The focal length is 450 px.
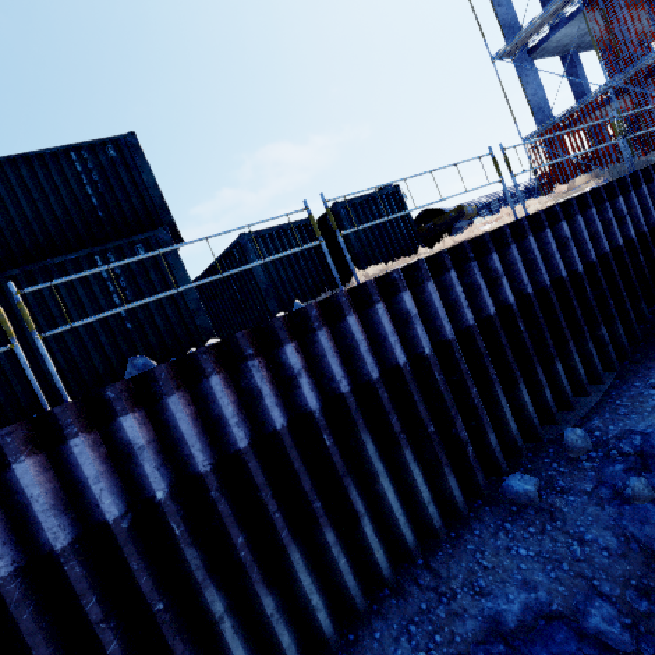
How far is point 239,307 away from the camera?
1286cm

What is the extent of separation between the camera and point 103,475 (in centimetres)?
426

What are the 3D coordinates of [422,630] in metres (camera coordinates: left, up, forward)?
(-1.11, -3.55, 4.94)

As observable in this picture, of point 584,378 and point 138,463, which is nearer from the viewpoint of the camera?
point 138,463

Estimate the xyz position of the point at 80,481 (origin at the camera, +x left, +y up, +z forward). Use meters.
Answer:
(2.45, -1.53, 4.19)

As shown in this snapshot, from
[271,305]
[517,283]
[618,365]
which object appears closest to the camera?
[517,283]

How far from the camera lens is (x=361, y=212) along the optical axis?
43.4 ft

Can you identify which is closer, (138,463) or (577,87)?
(138,463)

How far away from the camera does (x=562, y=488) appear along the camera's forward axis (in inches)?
245

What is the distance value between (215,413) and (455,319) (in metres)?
3.96

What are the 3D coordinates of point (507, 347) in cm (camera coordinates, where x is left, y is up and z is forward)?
(-286, -36, 723)

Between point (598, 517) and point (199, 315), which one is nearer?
point (598, 517)

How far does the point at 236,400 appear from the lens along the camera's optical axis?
5109 mm

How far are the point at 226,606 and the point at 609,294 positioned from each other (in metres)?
8.49

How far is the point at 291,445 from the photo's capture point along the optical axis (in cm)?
522

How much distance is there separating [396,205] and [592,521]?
34.1 feet

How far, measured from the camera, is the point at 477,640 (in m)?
4.75

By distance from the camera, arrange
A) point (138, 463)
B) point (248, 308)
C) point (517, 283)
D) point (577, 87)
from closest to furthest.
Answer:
1. point (138, 463)
2. point (517, 283)
3. point (248, 308)
4. point (577, 87)

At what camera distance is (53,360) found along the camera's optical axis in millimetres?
7458

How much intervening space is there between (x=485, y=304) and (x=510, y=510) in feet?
10.2

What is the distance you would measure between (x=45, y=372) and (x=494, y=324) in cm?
745

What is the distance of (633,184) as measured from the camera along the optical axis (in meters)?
9.97

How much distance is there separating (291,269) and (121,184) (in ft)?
14.9
